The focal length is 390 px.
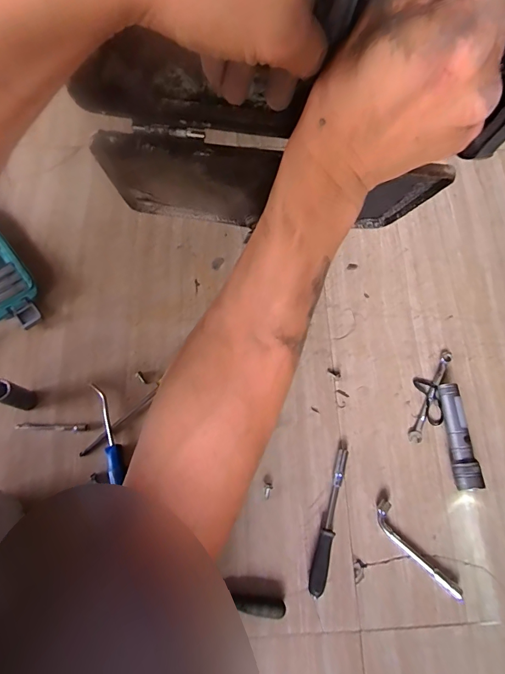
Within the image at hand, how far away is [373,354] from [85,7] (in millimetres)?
558

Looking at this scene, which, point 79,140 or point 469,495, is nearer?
point 469,495

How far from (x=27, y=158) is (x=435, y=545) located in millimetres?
909

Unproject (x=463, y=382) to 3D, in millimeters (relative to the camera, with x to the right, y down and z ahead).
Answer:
(329, 71, 608)

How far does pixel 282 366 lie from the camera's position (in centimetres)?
23.2

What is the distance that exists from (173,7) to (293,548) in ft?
1.82

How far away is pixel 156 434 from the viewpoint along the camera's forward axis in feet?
0.77

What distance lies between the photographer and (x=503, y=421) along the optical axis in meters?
0.59

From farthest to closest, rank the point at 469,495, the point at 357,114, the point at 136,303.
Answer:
the point at 136,303 > the point at 469,495 > the point at 357,114

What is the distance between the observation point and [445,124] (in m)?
0.18

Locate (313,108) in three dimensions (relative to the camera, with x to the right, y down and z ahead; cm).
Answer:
(3.1, -11.5, 20.0)

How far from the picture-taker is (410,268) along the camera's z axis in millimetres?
677

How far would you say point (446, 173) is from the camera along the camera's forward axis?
0.26m

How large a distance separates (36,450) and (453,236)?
761 mm

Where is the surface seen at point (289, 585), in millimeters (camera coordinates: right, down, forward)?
(48, 320, 499)

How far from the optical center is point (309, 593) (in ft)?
1.60

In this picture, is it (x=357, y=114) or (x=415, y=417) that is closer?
(x=357, y=114)

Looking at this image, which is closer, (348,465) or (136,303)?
(348,465)

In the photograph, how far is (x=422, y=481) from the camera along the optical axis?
0.55m

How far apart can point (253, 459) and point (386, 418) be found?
0.40 m

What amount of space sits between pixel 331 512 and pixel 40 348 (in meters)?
0.49

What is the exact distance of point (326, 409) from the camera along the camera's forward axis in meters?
0.58

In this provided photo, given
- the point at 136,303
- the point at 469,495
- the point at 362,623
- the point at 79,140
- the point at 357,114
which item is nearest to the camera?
the point at 357,114
